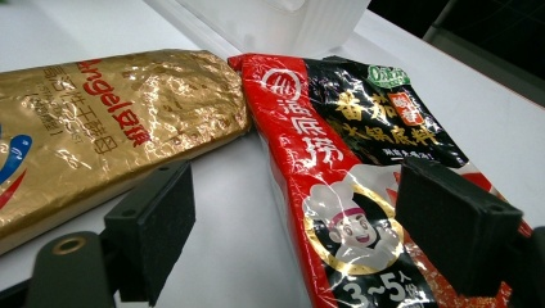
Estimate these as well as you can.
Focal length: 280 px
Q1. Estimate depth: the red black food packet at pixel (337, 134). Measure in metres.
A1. 0.160

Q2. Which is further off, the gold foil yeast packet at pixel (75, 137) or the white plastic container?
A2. white plastic container

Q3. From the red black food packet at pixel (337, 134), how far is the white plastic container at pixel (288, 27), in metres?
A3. 0.102

